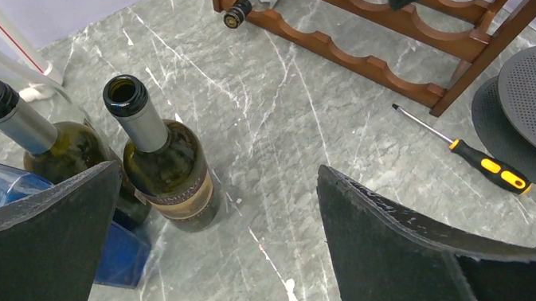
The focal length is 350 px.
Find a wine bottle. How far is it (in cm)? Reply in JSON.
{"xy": [163, 157], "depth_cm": 29.4}
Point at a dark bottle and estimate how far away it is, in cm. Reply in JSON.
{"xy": [64, 146], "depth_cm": 29.7}
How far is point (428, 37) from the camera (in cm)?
43.2
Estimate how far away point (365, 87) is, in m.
0.557
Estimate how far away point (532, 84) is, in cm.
47.3
